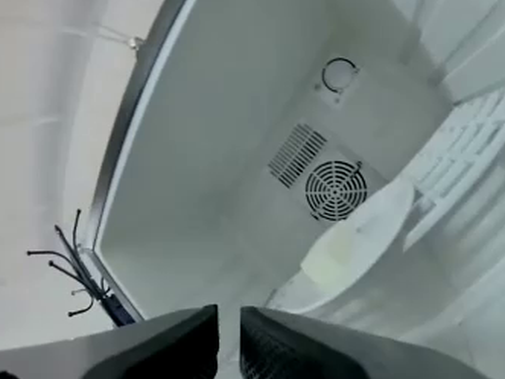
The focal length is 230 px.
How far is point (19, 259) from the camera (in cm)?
277.7
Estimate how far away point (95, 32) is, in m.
2.02
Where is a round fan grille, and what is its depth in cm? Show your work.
Pixel: (336, 189)
Edge pixels: (308, 199), (364, 180)
Apparent size = √((364 - 308)² + (199 - 180)²) = 59 px
Real size ≈ 8.0 cm
Distance = focal length × real size / apparent size = 230 × 8.0 / 59 = 31.2 cm
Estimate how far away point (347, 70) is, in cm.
25.9
